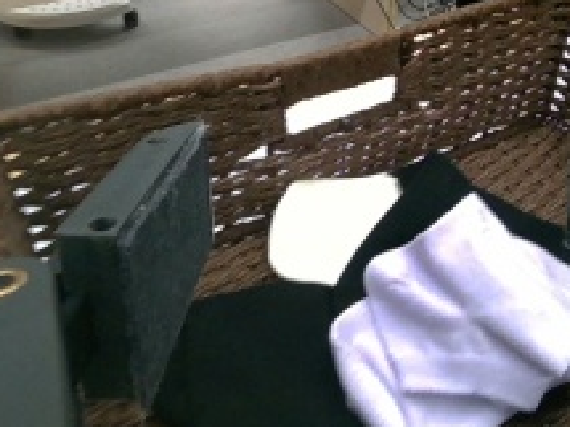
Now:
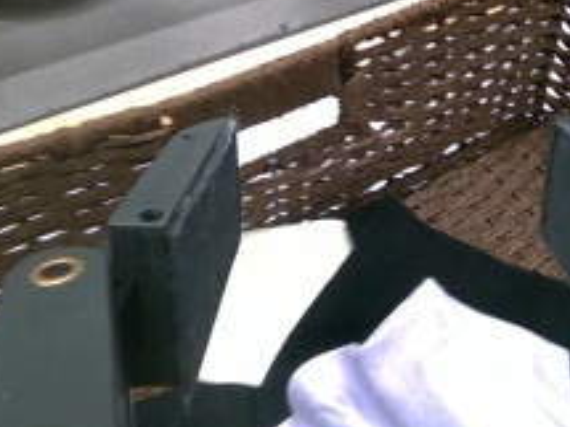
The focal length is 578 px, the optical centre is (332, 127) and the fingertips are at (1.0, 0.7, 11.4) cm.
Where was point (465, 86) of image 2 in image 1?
[491, 80]
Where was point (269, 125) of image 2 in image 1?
[347, 92]
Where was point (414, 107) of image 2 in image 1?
[452, 92]
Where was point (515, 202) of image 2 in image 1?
[528, 176]
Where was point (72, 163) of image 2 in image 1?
[210, 101]
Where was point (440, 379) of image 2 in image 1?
[482, 252]
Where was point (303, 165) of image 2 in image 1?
[366, 129]
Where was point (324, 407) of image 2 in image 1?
[394, 280]
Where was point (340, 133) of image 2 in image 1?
[395, 107]
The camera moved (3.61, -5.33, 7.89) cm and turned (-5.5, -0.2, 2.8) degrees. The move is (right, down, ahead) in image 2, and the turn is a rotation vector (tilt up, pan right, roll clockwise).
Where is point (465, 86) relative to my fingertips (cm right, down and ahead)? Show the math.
In image 1: (491, 80)
Lens distortion: small
With the camera's turn undone = (491, 80) rotated by (5.5, 0.2, -2.8) degrees = (491, 16)
Parallax in y = 16 - 86 = -70 px
Pixels from centre = 16 - 127 = -111 px
Depth = (focal length · move down - pixels from centre · move ahead) / parallax = (578 · (-5.33) - (-111) · 7.89) / (-70) = (-3080.74 - (-875.79)) / (-70) = -2204.95 / (-70) = 31.5 cm
Right of the camera = (x - centre x) · depth / focal length = (465 - 332) · 31.5 / 578 = 7.2 cm
Down from the camera = (y - centre y) · depth / focal length = (86 - 127) · 31.5 / 578 = -2.2 cm
From the fingertips = (right, down, depth) - fingertips = (7.2, -2.2, 31.5) - (1.0, 0.7, 11.4) = (6.2, -2.9, 20.1) cm
If I closed now, would that point be between the fingertips? no
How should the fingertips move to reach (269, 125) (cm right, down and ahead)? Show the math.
In image 1: (347, 92)
Lens distortion: small
With the camera's turn undone = (347, 92) rotated by (5.5, 0.2, -2.8) degrees = (346, 35)
Parallax in y = 35 - 125 = -90 px
Pixels from centre = 35 - 127 = -92 px
Depth = (focal length · move down - pixels from centre · move ahead) / parallax = (578 · (-5.33) - (-92) · 7.89) / (-90) = (-3080.74 - (-725.88)) / (-90) = -2354.86 / (-90) = 26.2 cm
Right of the camera = (x - centre x) · depth / focal length = (269 - 332) · 26.2 / 578 = -2.9 cm
Down from the camera = (y - centre y) · depth / focal length = (125 - 127) · 26.2 / 578 = -0.1 cm
From the fingertips = (right, down, depth) - fingertips = (-2.9, -0.1, 26.2) - (1.0, 0.7, 11.4) = (-3.9, -0.8, 14.8) cm
If I closed now, would that point be between the fingertips? no
